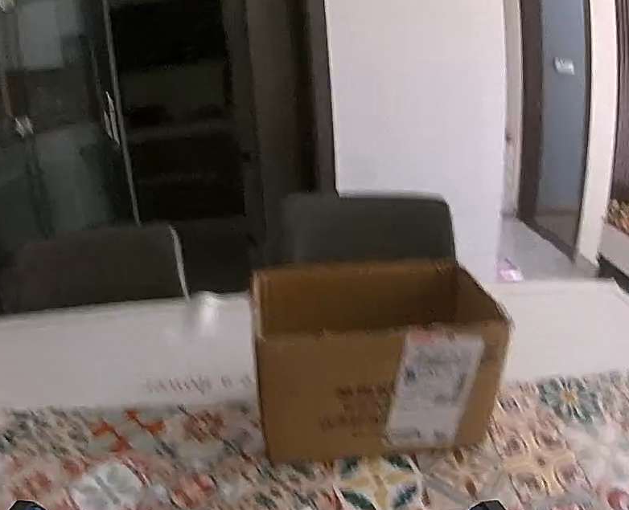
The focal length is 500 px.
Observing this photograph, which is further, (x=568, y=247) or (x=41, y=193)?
(x=568, y=247)

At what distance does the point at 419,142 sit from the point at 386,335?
1337mm

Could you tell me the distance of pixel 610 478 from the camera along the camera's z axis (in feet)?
1.406

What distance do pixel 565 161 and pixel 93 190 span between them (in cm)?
350.2

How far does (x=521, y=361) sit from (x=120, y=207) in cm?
153.0

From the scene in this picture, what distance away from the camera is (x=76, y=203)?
5.683ft

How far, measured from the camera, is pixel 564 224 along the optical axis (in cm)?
363.4

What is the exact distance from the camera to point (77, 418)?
54.5 cm

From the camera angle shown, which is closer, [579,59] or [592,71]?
[592,71]

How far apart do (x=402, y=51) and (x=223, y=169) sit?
72.48 inches

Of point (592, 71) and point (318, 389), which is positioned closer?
point (318, 389)

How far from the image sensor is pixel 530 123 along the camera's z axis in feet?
11.905

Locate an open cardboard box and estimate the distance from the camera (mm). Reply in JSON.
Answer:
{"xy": [375, 366], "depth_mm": 431}

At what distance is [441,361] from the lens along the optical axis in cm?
43.2

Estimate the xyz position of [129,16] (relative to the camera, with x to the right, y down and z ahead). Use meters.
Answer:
(-0.881, -1.281, 2.221)

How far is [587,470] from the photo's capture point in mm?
444

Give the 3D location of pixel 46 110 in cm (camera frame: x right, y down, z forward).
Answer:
(-95.1, -58.5, 158.7)

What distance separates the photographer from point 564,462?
45.8 centimetres
